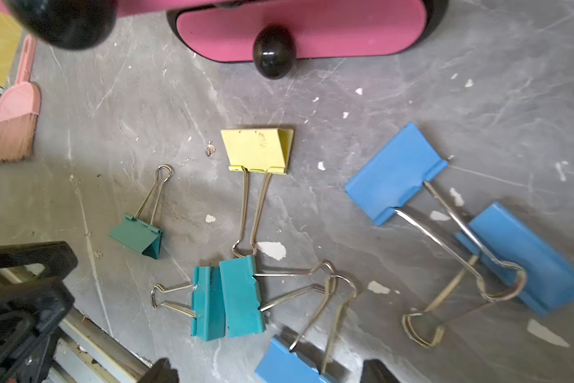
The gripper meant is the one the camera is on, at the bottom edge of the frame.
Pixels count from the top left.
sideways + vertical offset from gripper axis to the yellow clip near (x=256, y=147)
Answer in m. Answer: 0.007 m left, then 0.040 m up
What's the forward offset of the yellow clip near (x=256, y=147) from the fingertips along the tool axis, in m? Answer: 0.144 m
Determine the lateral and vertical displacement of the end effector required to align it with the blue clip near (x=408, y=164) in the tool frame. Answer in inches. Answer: 3.3 in right, then 1.6 in up
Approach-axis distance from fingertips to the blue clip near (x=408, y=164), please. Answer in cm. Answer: 9.6 cm
